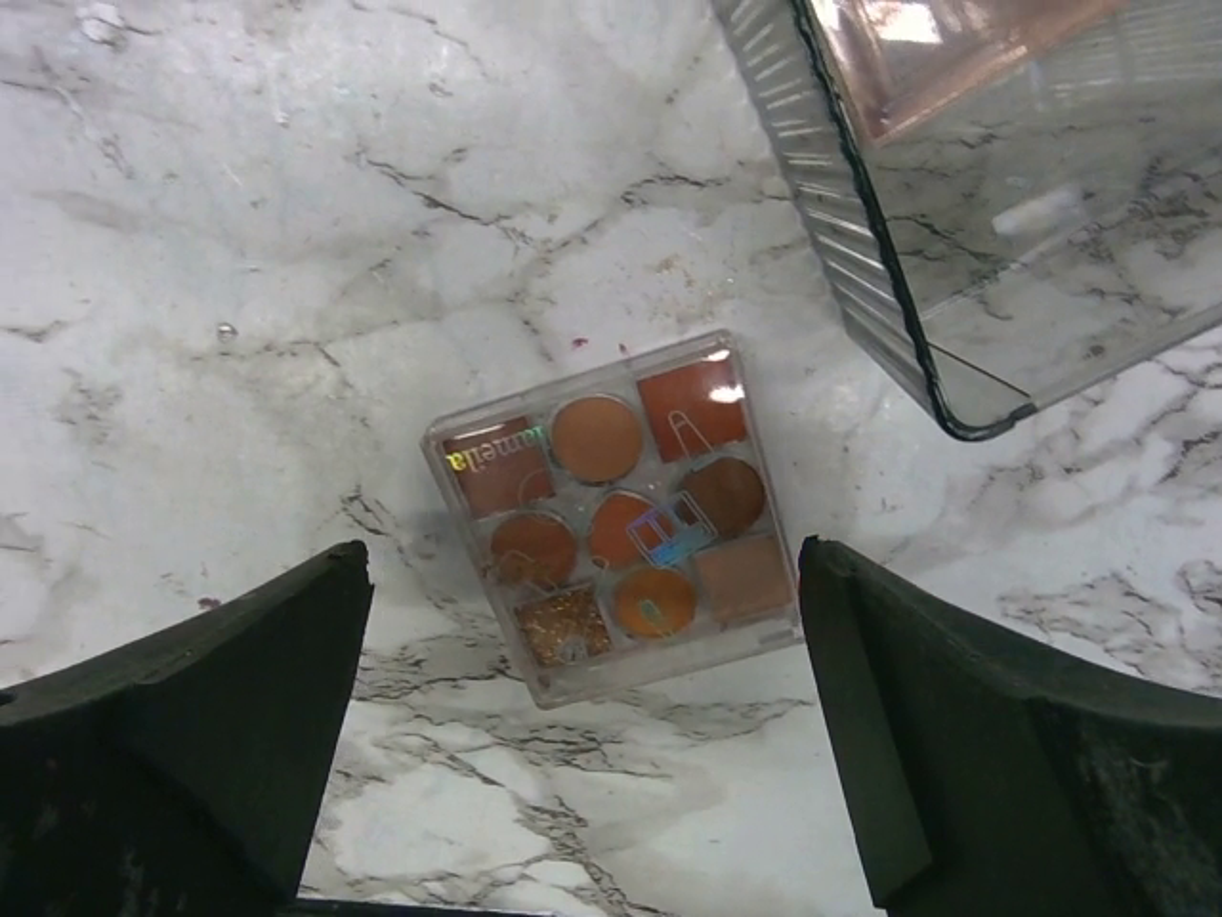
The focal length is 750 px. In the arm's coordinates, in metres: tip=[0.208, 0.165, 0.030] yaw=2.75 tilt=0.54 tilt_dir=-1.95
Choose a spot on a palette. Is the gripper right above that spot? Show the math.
Palette: at (608, 491)
Where the gripper would land: (590, 533)
Offset right in the picture: about 0.004 m
Offset up in the picture: about 0.009 m
Picture right, in the arm's axes = (cos(yaw), sin(yaw)) = (cos(2.75), sin(2.75)) = (-0.924, 0.382)
Picture up, in the arm's axes = (-sin(yaw), cos(yaw)) = (-0.382, -0.924)
Move = offset right * picture right + offset up * picture up = 0.004 * (-0.924, 0.382) + 0.009 * (-0.382, -0.924) = (-0.007, -0.007) m
Goal = tip + move = (0.208, 0.165) + (-0.007, -0.007) = (0.201, 0.158) m
Length of the move = sqrt((-0.007)^2 + (-0.007)^2) = 0.010 m
Lined up (within 0.02 m)? 0.010 < 0.02, so yes
